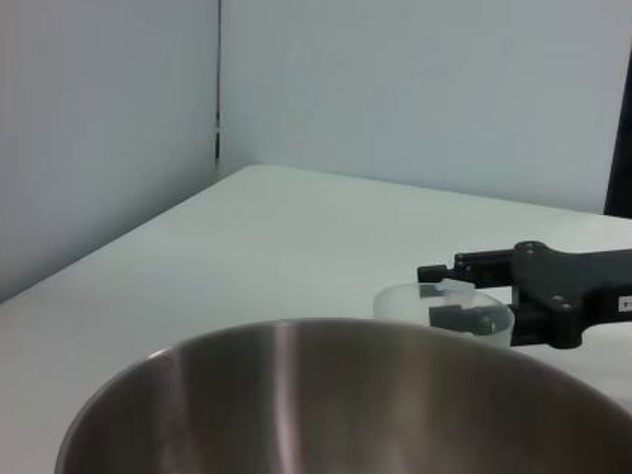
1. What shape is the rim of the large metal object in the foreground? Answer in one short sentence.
Its rim is round.
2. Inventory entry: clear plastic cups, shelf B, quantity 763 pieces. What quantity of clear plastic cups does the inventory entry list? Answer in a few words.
763 pieces
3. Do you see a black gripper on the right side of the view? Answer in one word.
Yes
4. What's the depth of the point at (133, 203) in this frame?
around 81.3 cm
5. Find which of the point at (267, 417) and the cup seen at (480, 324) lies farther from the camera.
the cup seen at (480, 324)
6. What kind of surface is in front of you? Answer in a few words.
A plain white tabletop
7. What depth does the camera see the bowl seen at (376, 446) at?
around 42.2 cm
